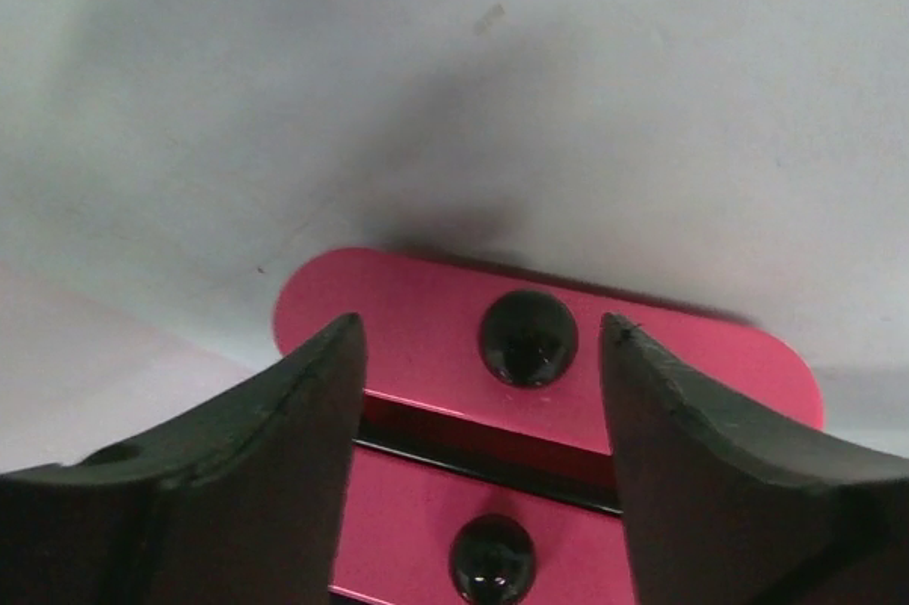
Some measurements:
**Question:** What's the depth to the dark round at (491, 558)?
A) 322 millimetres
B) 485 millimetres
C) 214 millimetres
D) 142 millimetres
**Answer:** C

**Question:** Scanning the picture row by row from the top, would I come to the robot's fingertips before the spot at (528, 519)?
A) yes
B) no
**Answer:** A

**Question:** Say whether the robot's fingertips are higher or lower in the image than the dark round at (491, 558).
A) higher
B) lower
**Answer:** A

